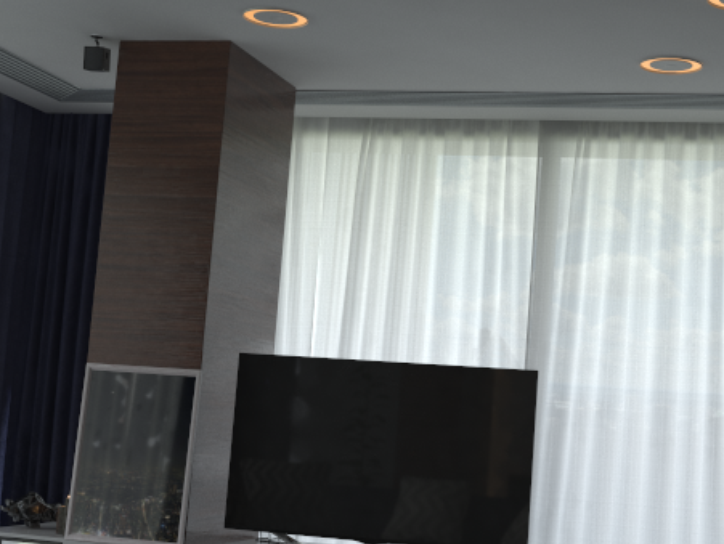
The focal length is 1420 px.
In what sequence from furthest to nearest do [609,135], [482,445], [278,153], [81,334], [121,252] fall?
[81,334]
[609,135]
[278,153]
[121,252]
[482,445]

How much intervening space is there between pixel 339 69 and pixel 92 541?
7.27 feet

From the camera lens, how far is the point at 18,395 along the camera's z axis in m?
7.49

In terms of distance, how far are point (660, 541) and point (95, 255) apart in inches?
127

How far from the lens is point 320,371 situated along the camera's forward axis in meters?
5.68

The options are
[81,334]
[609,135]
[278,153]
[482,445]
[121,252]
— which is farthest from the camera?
[81,334]

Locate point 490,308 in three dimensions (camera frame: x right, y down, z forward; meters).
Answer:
(0.62, 0.18, 6.86)

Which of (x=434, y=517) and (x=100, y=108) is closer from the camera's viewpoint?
(x=434, y=517)

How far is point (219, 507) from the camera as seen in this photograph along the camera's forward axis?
5.91 meters

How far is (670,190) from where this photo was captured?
6636 mm

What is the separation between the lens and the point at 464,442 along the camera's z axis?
5473 mm

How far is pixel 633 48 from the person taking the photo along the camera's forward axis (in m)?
5.43

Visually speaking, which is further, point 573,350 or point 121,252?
point 573,350

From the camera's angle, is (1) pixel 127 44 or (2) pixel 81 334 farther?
(2) pixel 81 334

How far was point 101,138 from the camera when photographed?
7.50 metres

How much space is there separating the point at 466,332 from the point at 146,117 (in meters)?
1.96

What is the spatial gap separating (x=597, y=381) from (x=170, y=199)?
2.25 meters

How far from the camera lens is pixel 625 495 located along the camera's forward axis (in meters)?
6.55

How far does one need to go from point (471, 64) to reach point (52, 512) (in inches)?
102

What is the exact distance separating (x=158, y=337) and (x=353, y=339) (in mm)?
1554

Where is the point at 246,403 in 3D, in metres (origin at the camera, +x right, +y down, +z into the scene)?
(-0.46, 0.53, 5.75)

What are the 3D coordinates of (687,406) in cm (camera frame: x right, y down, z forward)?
(151, 63, 653)

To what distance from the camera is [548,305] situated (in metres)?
6.79
